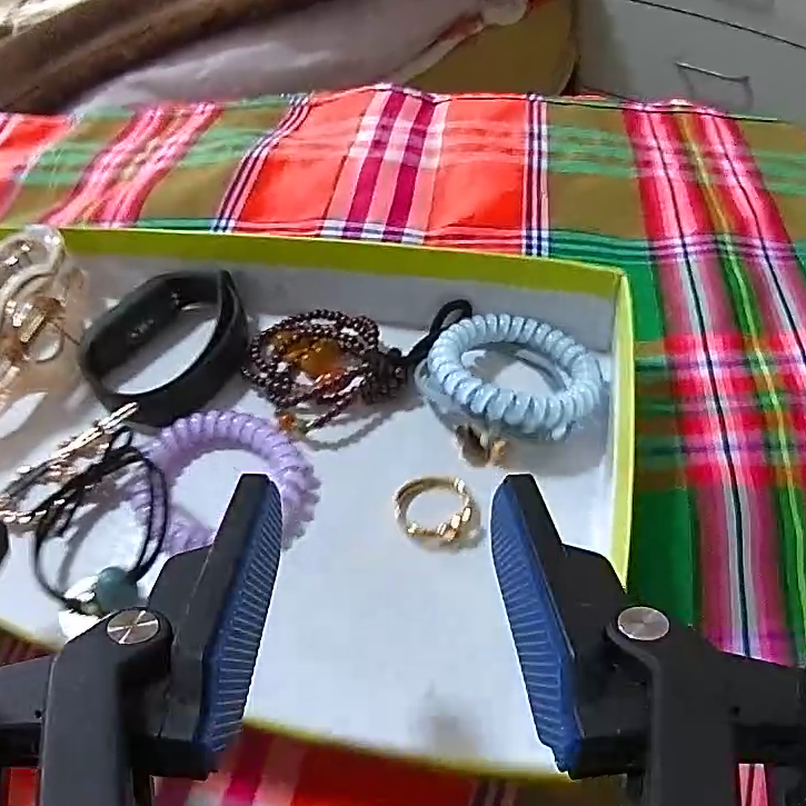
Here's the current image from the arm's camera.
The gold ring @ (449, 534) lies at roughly 18.0 centimeters from the camera.
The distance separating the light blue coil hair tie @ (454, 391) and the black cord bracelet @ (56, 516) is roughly 13.0 centimeters.
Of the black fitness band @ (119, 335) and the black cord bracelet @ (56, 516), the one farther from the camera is the black fitness band.
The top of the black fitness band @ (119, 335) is 1.8 centimeters above the table.
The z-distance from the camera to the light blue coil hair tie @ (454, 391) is 19.3 centimeters.
